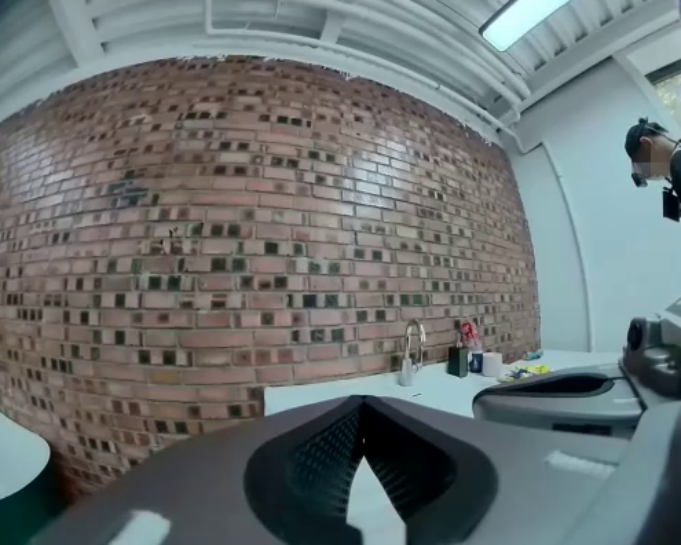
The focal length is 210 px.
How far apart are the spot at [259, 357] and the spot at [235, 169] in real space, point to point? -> 68.5 centimetres
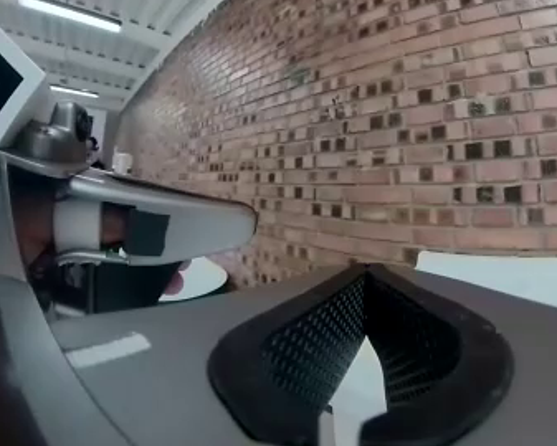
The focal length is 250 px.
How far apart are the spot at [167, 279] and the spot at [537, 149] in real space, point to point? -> 72.6 centimetres
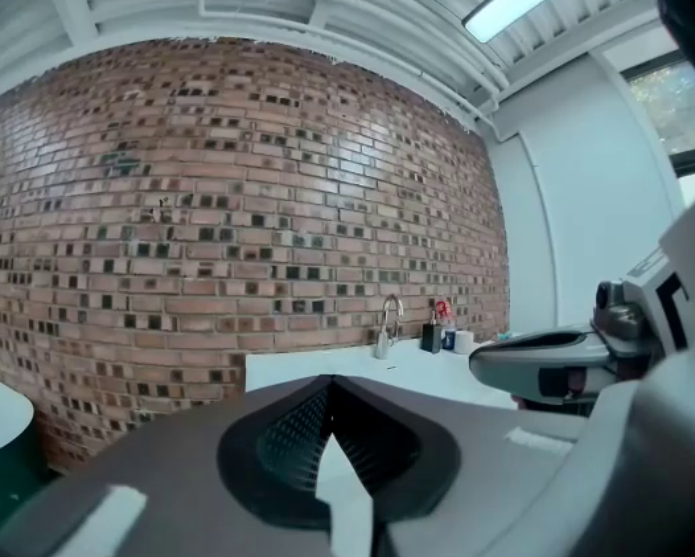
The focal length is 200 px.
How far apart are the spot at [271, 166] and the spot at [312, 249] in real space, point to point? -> 36.8 centimetres
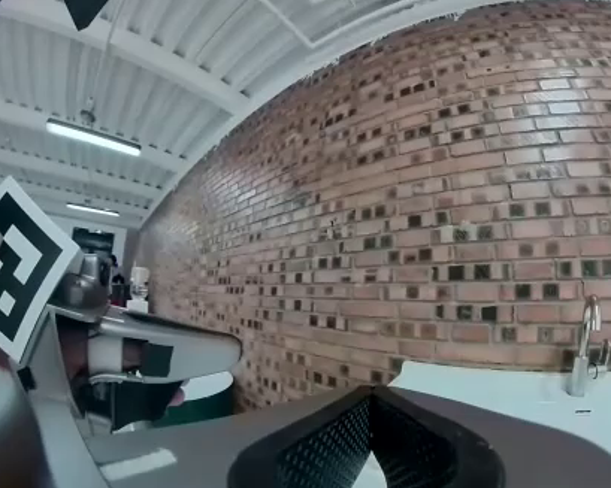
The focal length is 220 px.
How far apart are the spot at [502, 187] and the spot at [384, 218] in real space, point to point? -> 41.0 centimetres
